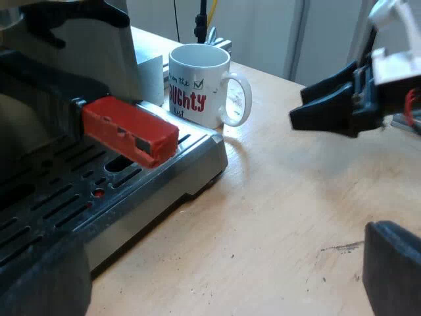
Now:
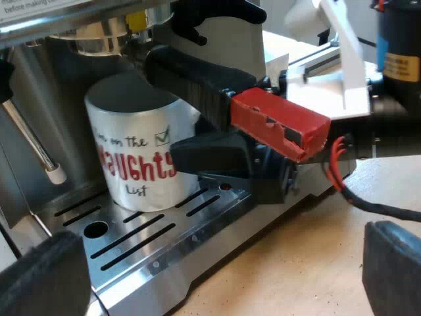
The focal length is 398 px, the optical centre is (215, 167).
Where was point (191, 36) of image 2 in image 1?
[48, 38]
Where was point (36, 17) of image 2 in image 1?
out of view
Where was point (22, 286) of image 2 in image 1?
on the gripper
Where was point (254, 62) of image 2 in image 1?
[125, 64]
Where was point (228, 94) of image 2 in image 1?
[78, 104]
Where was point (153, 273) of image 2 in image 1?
hidden
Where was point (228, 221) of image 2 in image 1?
[102, 228]
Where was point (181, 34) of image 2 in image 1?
[37, 36]
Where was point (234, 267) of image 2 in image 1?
[112, 273]
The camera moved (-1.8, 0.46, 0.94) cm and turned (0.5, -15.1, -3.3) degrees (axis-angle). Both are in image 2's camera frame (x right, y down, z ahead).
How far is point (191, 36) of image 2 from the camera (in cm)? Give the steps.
Same point in image 1: (48, 38)
Lens distortion: small
Corrected for the turn = (48, 38) rotated by (-0.5, 15.1, 3.3) degrees = (169, 45)
Shift in x = 169 - 191 = -22 px
Pixels from centre = 169 - 215 = -46 px
Depth = (focal length * move right - pixels from centre * move ahead) / shift = (398 * (-1.8) - (-46) * 0.94) / (-22) = (-716.4 - (-43.24)) / (-22) = -673.16 / (-22) = 30.6 cm
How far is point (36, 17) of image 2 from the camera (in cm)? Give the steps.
Same point in image 1: out of view, so can't triangulate
Depth by eye: about 18.0 cm
